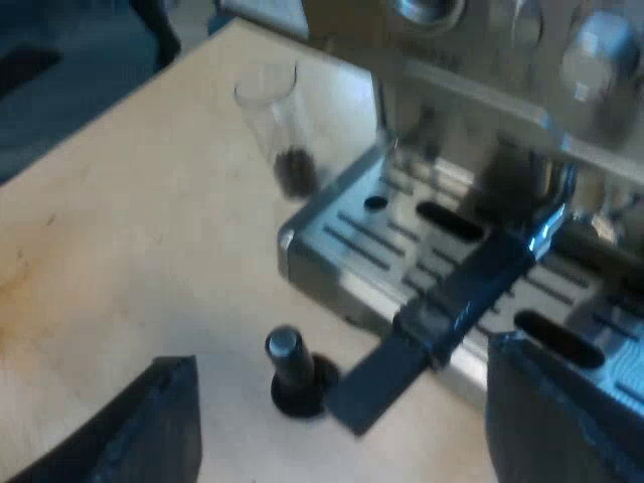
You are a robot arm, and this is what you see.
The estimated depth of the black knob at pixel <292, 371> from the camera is 40.2 cm.
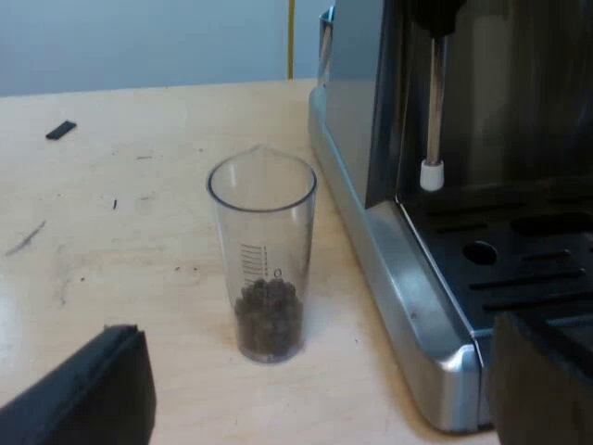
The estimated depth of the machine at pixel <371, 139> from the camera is 32.6 cm.
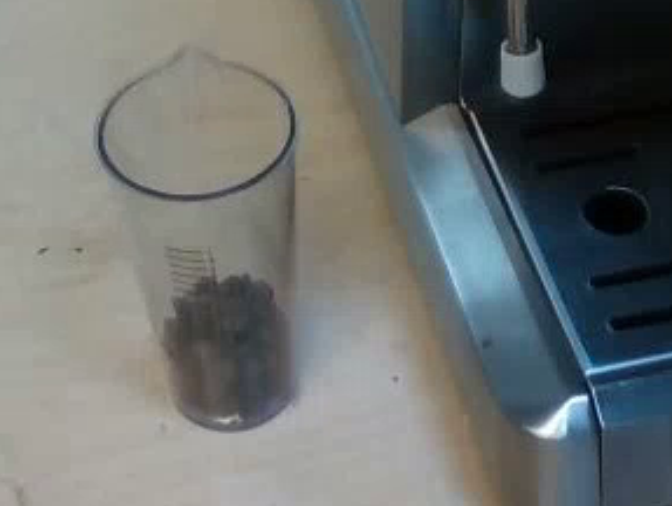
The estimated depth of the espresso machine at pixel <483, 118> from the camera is 44.5 cm.
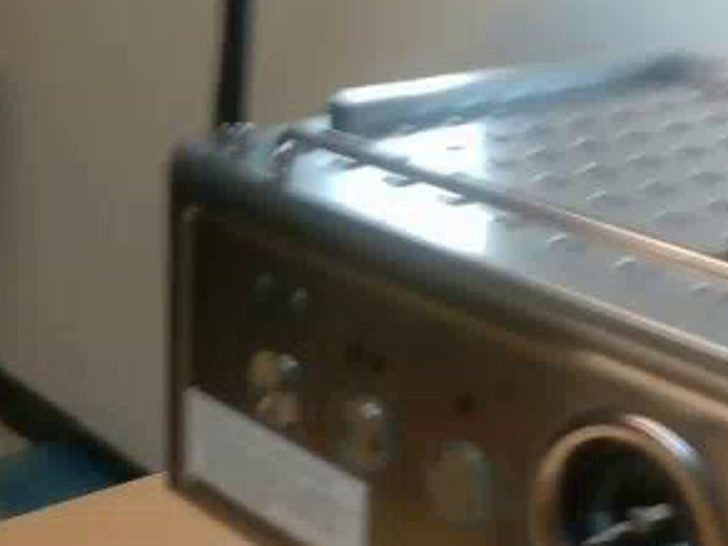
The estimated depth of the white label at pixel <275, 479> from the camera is 37.3 cm.
